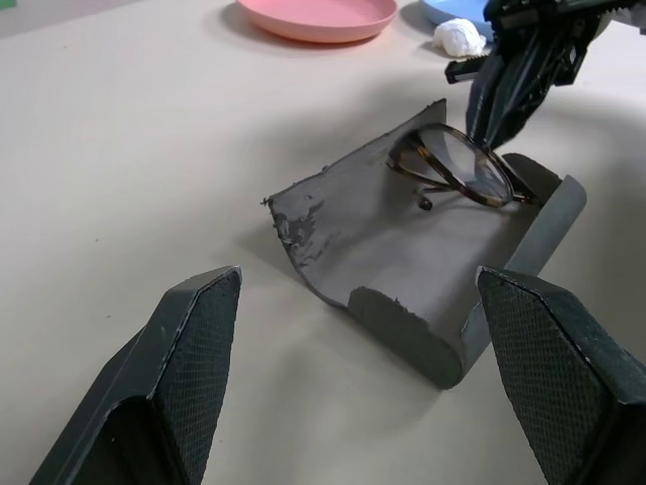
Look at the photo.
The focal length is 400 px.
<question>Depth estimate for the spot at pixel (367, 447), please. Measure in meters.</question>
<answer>Estimated at 0.145 m.</answer>
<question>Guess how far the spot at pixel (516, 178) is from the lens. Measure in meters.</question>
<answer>About 0.242 m.</answer>
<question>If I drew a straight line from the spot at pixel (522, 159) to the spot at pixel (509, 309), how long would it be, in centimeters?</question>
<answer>About 18.3 cm apart.</answer>
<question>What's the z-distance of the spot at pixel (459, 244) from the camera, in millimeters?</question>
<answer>Approximately 225 mm.</answer>
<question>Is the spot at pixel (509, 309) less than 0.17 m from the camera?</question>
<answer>Yes.</answer>
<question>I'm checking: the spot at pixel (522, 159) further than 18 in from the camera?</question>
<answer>No.</answer>
